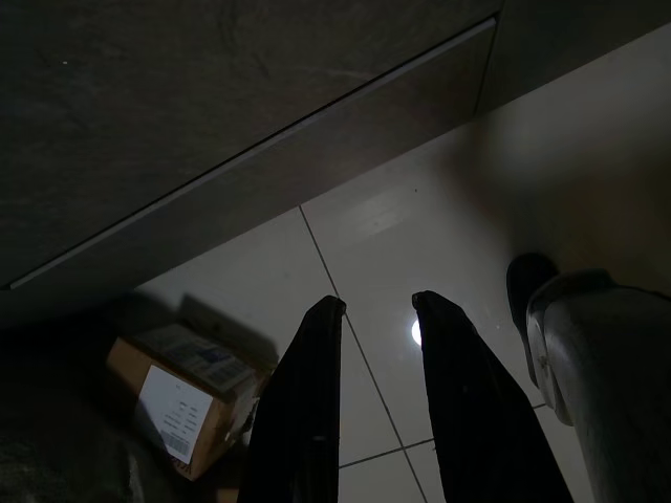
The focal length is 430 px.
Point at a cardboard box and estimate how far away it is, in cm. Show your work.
Position in the image: (187, 392)
Opposite edges: (150, 441), (203, 337)
Apparent span = √((203 - 150)² + (441 - 337)²) = 117 px
True span ≈ 16.4 cm
Depth = focal length × true span / apparent span = 430 × 16.4 / 117 = 60.3 cm
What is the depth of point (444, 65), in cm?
33.9
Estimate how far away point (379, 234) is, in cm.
68.3
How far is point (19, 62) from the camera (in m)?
0.168
